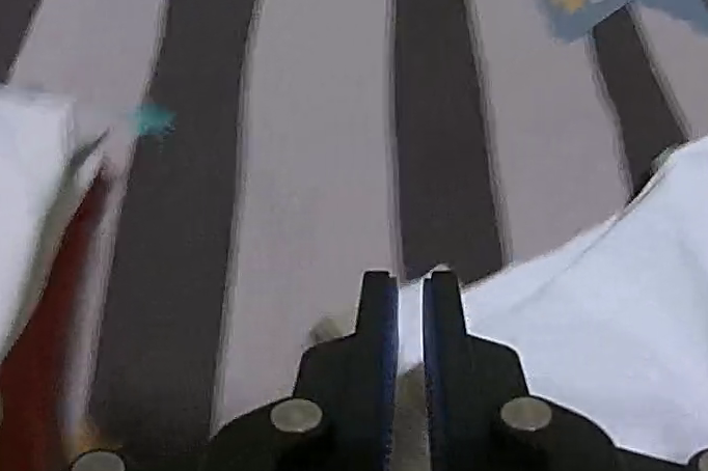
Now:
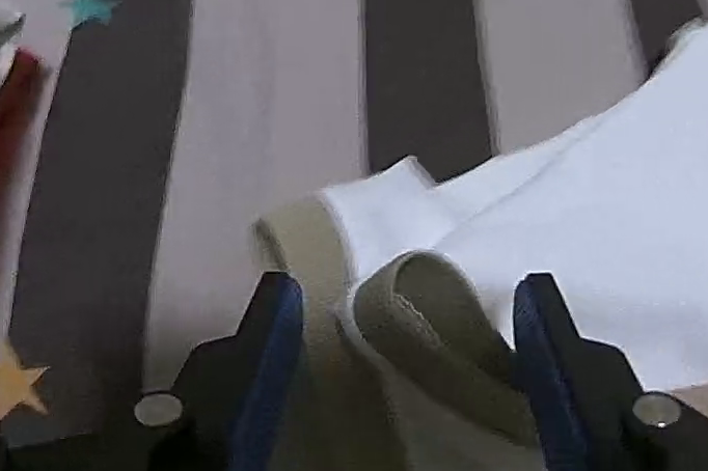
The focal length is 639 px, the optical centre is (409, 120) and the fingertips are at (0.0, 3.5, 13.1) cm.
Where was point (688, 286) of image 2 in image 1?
[665, 381]
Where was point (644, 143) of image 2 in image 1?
[628, 254]
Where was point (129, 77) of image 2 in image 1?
[190, 190]
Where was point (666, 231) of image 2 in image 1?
[649, 327]
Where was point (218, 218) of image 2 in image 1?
[276, 319]
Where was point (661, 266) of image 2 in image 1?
[644, 355]
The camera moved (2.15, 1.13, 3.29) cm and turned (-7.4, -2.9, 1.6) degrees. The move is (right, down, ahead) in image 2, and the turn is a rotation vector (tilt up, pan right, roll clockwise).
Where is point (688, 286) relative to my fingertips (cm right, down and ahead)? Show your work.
In image 1: (665, 381)
Lens distortion: too large to triangulate
Depth ≈ 17.0 cm
Right of the camera ≈ 8.2 cm
Down from the camera ≈ 4.9 cm
From the fingertips = (right, down, depth) - fingertips = (8.2, 4.9, 17.0) - (0.0, 3.5, 13.1) = (8.2, 1.4, 3.9) cm
Between the fingers? no
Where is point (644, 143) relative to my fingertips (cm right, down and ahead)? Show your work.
In image 1: (628, 254)
Lens distortion: too large to triangulate
Depth ≈ 19.0 cm
Right of the camera ≈ 7.3 cm
Down from the camera ≈ 0.7 cm
From the fingertips = (right, down, depth) - fingertips = (7.3, 0.7, 19.0) - (0.0, 3.5, 13.1) = (7.3, -2.8, 5.9) cm
Between the fingers? no
